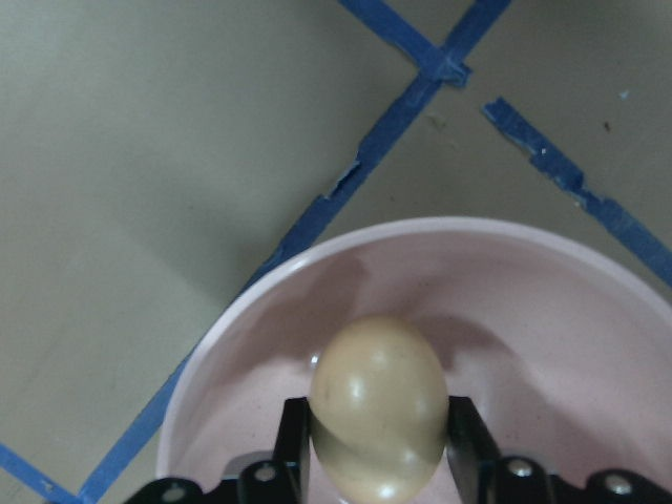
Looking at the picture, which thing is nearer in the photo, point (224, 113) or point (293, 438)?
point (293, 438)

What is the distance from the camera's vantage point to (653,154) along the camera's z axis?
175 mm

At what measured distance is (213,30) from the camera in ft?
0.57

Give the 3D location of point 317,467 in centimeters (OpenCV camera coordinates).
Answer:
(-0.8, 7.9, 18.0)

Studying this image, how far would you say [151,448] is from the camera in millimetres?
205

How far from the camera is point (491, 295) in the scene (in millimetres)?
170

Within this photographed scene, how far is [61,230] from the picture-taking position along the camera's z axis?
18.9cm

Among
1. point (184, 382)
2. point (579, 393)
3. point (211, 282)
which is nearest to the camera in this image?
point (184, 382)

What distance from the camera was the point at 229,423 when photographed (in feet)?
0.51

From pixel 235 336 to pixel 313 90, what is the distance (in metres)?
0.09

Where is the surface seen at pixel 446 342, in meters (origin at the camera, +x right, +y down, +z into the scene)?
(0.040, 0.033, 0.182)

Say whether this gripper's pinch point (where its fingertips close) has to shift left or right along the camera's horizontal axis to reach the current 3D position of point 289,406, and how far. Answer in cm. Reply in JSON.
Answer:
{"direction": "left", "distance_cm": 2.7}

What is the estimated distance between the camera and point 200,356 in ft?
0.39

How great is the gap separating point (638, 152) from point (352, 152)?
10.3cm

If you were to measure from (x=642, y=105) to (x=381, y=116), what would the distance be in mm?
92

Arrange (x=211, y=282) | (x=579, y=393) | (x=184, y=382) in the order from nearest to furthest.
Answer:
(x=184, y=382)
(x=579, y=393)
(x=211, y=282)

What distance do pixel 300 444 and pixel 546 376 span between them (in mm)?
94

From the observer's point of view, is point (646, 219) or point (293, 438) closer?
point (293, 438)

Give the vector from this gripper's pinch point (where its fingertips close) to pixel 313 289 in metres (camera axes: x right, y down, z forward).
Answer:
(-0.021, -0.045, 0.007)

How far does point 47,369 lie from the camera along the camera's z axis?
0.20 metres

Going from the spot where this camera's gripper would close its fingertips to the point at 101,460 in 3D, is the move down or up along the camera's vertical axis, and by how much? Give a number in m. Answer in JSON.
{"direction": "down", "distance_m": 0.030}

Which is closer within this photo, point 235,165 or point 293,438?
point 293,438

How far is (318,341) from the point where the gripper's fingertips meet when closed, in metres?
0.04

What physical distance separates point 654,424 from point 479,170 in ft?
0.32

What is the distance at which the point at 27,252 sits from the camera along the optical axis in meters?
0.19

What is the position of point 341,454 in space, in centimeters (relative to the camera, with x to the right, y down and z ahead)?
(0.1, 5.6, 13.6)

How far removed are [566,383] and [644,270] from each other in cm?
5.5
